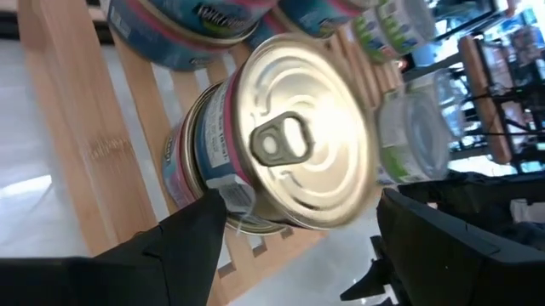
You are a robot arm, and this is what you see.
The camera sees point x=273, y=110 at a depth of 11.6 cm.
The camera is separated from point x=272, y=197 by 10.5 cm.
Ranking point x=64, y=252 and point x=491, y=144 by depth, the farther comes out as point x=491, y=144.
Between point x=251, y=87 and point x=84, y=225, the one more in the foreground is point x=251, y=87.
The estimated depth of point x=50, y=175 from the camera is 25.8 cm.
